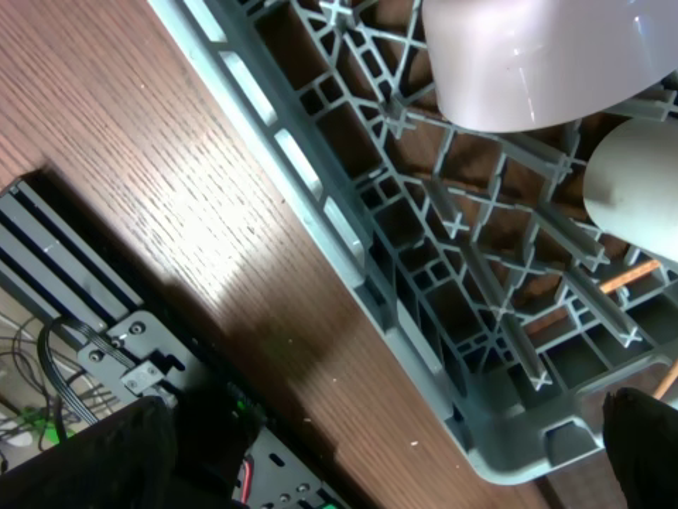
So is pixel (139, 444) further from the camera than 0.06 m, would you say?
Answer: Yes
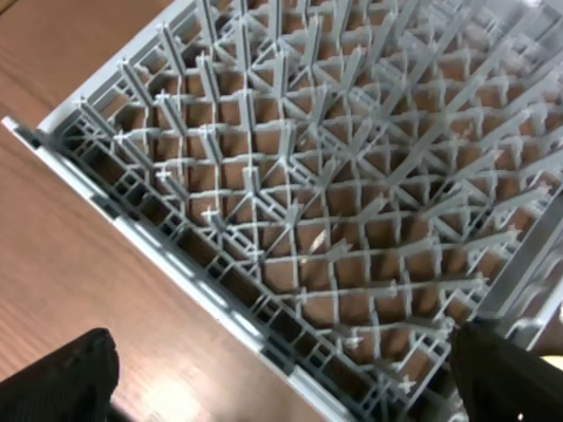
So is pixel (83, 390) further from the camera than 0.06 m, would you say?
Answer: Yes
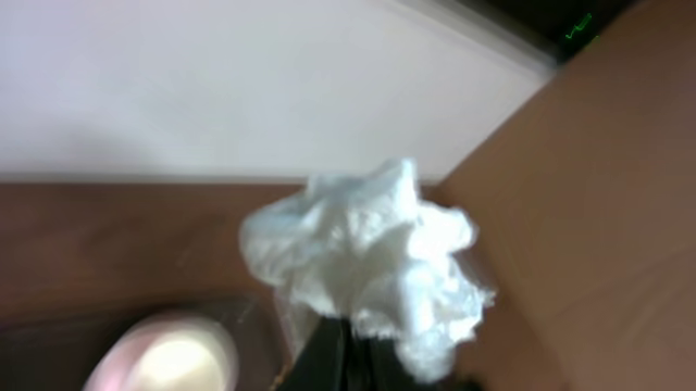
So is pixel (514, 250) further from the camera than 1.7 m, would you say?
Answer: No
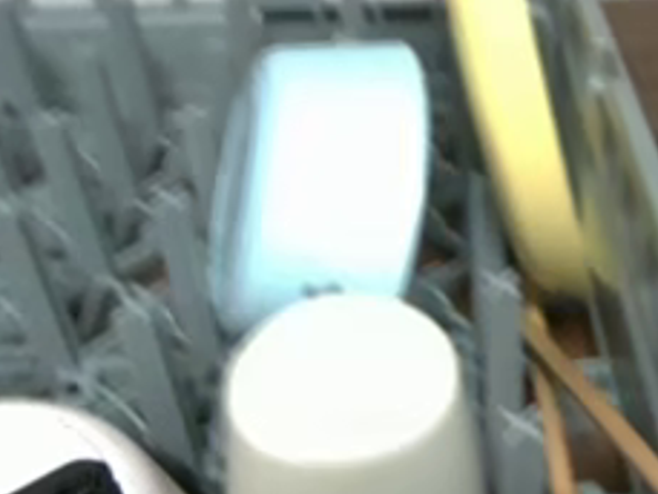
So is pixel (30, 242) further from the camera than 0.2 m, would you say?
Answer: Yes
